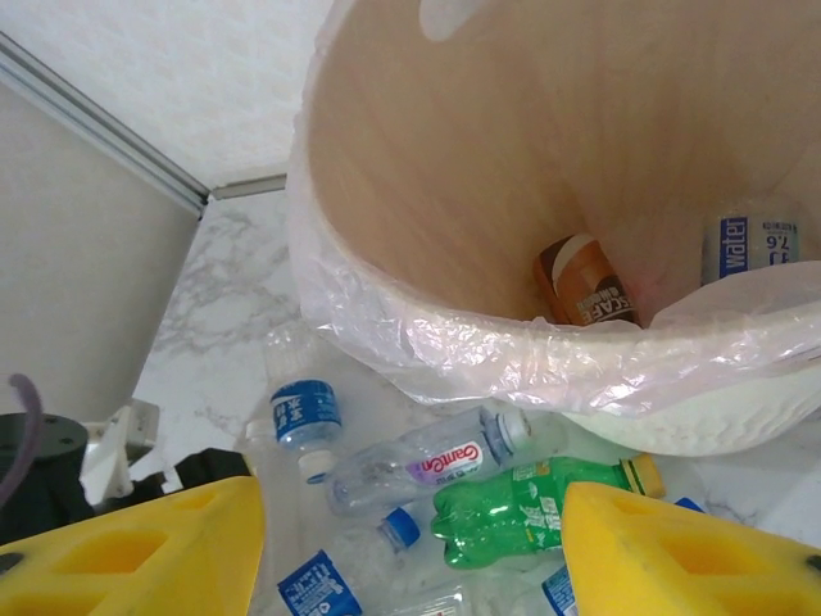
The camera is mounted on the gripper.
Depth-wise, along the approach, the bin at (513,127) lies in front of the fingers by 29 cm.
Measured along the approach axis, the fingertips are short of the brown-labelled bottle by 29 cm.
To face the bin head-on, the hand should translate 7 cm to the right and 4 cm up.
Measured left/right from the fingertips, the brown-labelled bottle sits 13 cm to the right.
